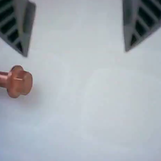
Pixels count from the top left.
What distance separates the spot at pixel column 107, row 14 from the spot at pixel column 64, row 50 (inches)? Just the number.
2.9
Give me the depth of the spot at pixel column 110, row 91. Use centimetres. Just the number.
24.6
